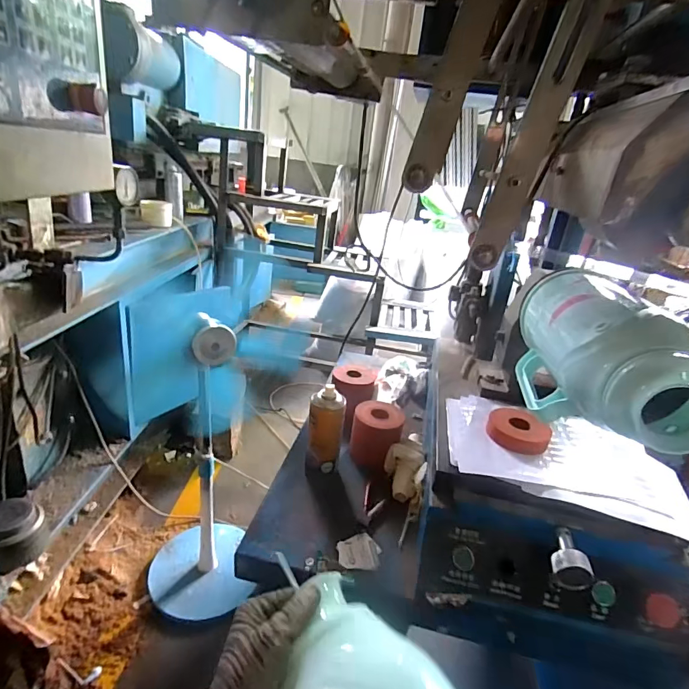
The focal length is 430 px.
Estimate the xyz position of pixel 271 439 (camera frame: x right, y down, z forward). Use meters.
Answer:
(-0.336, 0.433, 1.976)

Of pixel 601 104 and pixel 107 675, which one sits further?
pixel 107 675

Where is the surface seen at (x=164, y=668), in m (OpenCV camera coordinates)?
(-0.429, 0.770, 1.028)

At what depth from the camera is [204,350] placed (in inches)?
36.91

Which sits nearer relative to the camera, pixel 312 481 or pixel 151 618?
pixel 312 481

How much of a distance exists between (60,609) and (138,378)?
0.669 m

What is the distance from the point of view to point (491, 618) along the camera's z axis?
0.590 metres

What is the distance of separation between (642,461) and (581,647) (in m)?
0.350

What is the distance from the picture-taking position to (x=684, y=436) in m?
0.397

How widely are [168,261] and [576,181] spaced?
147.1 cm

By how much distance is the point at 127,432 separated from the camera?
57.63 inches

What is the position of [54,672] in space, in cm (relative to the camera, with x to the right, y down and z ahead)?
(-68.7, 77.7, 102.3)

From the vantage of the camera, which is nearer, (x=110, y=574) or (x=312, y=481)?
(x=312, y=481)

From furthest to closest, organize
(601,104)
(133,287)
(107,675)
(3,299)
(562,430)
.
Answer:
1. (133,287)
2. (107,675)
3. (562,430)
4. (3,299)
5. (601,104)

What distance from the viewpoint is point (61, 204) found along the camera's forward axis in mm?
1376

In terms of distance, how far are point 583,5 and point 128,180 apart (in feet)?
2.167

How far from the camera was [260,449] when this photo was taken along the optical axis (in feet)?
6.257

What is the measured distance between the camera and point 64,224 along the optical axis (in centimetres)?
136.9

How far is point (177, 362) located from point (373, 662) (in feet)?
4.711

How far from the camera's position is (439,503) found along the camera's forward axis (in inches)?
24.49

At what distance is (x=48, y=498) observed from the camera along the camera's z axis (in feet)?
3.943

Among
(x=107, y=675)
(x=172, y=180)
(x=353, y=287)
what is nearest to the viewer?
(x=107, y=675)

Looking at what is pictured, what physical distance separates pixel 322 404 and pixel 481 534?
0.328 metres
